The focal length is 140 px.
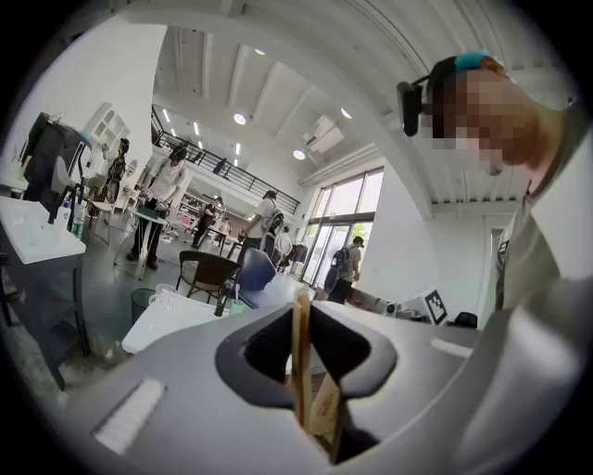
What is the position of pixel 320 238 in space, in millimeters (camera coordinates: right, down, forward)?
(799, 90, 5125)

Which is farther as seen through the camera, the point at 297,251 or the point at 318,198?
the point at 318,198

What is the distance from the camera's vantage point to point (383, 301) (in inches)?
75.23

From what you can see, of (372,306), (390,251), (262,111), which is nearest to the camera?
(372,306)

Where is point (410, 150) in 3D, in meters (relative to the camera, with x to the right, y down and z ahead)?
(1.397, -1.076, 1.313)

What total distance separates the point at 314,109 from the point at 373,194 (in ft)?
11.40

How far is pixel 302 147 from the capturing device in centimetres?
556.7

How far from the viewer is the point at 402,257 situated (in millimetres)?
2210

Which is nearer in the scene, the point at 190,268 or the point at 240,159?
the point at 190,268

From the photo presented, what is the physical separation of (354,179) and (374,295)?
13.143 ft

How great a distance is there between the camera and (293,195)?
652.7 centimetres

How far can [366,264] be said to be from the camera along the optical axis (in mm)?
2804

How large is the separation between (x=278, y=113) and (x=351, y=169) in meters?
3.47

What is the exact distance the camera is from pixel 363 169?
4160 mm

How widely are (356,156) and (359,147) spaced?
0.35 m

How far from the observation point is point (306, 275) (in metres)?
4.93

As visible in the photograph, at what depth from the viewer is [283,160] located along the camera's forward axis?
592.7 centimetres

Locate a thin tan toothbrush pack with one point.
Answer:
(301, 343)
